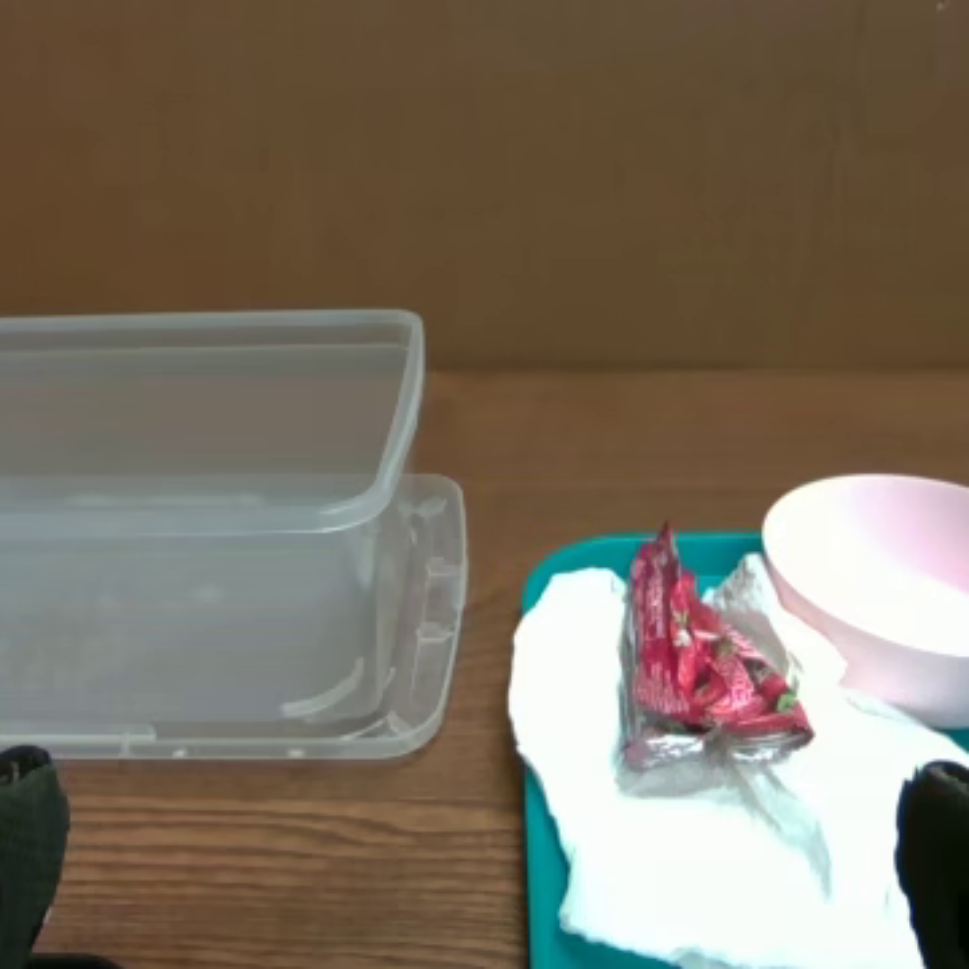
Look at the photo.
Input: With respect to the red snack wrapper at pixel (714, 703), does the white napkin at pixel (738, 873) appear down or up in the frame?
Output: down
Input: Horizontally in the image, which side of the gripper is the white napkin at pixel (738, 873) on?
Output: right
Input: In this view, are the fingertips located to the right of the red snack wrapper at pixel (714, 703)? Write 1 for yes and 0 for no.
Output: 0
